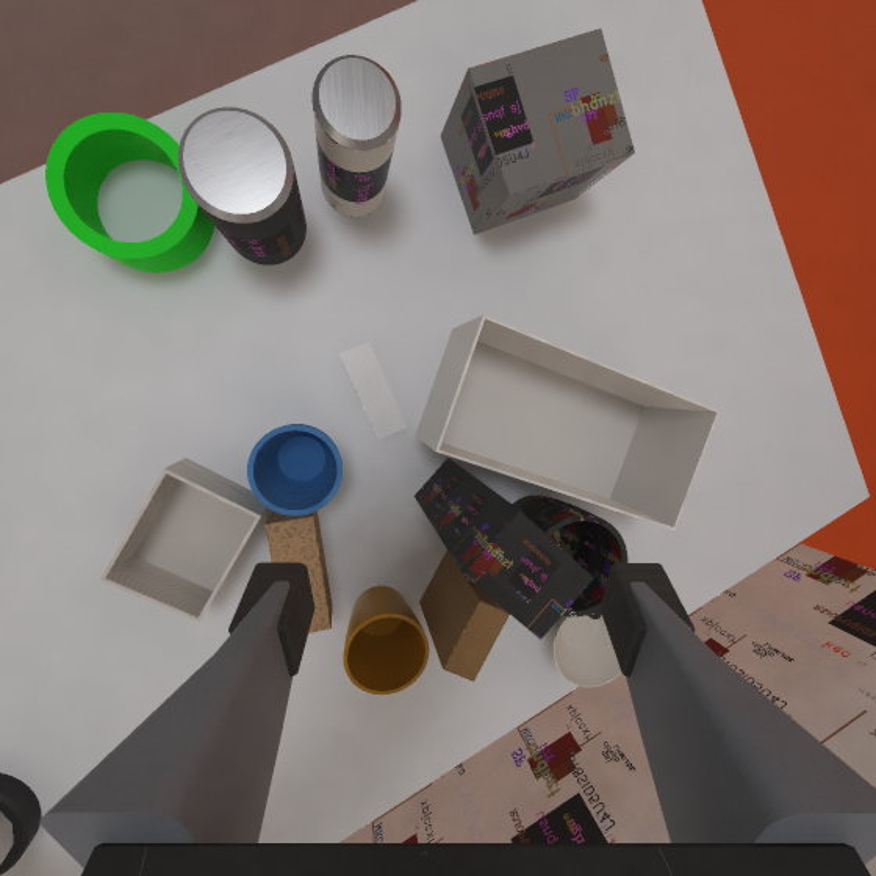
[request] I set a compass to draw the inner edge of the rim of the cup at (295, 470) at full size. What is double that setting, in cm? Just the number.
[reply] 6
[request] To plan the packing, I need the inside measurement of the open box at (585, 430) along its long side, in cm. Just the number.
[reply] 21
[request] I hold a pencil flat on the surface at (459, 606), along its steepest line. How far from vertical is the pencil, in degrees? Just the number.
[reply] 0
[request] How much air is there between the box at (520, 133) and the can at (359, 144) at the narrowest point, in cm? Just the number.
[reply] 6
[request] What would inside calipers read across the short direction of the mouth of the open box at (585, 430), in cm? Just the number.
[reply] 10
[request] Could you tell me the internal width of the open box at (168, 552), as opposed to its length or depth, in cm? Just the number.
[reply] 7
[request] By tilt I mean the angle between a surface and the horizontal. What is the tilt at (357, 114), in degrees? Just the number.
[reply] 0
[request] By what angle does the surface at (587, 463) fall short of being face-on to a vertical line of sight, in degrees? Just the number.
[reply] 0
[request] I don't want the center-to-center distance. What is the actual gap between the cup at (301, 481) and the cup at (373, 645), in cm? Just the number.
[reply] 10
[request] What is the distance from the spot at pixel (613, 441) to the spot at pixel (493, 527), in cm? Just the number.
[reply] 26
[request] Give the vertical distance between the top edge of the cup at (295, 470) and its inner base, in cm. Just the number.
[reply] 6
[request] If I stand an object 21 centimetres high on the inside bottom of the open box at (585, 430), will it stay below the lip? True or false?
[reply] false
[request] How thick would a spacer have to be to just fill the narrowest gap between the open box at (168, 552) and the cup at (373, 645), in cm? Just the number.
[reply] 11
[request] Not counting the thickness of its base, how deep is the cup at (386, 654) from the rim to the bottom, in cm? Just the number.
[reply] 7
